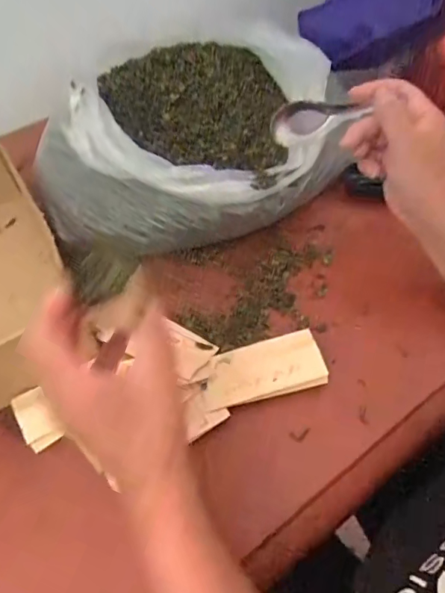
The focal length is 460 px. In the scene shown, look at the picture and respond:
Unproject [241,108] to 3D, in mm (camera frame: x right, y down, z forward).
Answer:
(24, -239, 582)

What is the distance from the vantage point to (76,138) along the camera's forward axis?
1.549 feet

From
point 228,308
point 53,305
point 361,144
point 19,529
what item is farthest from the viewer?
point 228,308

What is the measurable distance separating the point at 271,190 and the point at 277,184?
10mm

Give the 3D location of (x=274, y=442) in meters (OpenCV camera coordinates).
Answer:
(0.043, 0.121, 0.380)

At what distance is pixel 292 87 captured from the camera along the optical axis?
0.610 m

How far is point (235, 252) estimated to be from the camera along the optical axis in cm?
49.6

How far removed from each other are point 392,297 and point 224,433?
22.5 cm

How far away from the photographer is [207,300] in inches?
18.62

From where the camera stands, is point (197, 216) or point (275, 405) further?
point (197, 216)

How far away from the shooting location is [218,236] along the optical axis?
482 millimetres

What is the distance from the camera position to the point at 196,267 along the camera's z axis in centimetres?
49.9

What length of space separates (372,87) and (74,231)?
1.067ft

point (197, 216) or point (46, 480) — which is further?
point (197, 216)

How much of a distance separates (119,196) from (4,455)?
10.40 inches

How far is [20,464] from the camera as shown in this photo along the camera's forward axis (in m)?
0.378

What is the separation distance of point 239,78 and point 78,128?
8.82 inches

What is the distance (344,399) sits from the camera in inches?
15.54

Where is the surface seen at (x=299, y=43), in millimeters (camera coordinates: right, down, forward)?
(85, -277, 502)

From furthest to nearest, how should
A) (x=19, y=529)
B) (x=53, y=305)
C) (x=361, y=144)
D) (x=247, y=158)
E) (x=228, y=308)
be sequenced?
(x=247, y=158)
(x=228, y=308)
(x=361, y=144)
(x=19, y=529)
(x=53, y=305)

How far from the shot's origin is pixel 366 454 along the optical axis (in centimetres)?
37.8

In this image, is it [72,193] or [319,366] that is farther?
[72,193]

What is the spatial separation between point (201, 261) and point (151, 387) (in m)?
0.241
